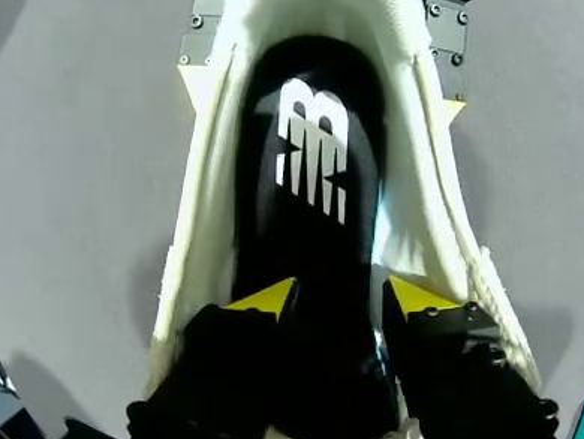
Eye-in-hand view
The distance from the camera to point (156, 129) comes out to 17.0cm.
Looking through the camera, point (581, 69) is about 14.1cm away.
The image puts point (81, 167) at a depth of 17.8cm.
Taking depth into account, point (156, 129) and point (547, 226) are 25.4cm apart.
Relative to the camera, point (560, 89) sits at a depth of 14.6cm.
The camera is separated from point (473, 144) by 15.8cm.
